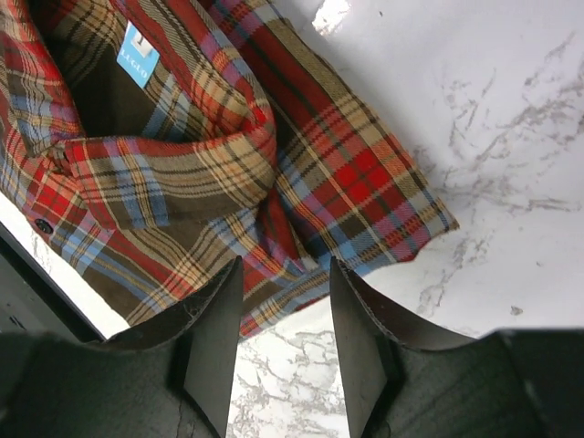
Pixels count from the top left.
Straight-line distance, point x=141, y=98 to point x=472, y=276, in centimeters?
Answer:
18.9 centimeters
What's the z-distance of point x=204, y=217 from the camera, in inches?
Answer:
6.9 inches
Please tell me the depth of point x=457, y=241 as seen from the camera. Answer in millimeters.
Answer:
175 millimeters
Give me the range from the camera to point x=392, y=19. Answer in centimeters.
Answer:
15.2 centimeters
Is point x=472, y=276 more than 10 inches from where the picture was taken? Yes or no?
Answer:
No
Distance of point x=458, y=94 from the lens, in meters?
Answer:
0.152 meters
